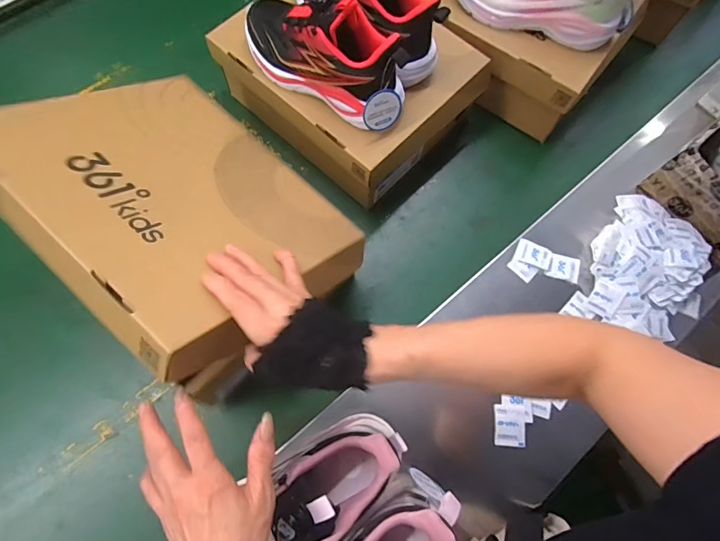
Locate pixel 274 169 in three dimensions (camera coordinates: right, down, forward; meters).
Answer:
(-0.098, -0.116, 0.491)

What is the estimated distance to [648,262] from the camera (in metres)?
0.543

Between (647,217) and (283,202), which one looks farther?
(647,217)

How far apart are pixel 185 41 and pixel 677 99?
814 mm

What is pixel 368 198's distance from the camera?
1.931ft

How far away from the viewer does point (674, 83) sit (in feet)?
2.362

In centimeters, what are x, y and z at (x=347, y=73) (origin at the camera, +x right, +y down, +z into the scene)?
(-1.4, -21.6, 47.0)

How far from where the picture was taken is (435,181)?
641mm

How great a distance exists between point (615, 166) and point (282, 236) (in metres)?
0.609

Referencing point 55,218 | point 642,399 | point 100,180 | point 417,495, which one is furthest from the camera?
point 417,495

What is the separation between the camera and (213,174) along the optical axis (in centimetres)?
44.9

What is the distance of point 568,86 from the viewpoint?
1.852 ft

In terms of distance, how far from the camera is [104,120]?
441 mm

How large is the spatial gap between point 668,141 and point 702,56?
0.569 ft

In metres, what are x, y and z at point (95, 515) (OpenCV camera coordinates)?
(-0.308, 0.284, 0.498)

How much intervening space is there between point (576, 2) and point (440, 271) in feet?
1.230

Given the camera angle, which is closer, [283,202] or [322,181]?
[283,202]

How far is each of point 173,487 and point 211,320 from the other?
0.421 ft

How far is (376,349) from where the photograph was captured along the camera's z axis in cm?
33.4

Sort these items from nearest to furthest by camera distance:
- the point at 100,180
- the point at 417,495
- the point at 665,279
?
the point at 100,180, the point at 417,495, the point at 665,279

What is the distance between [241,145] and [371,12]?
21.0cm

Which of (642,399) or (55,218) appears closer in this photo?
(642,399)

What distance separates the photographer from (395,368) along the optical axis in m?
0.333
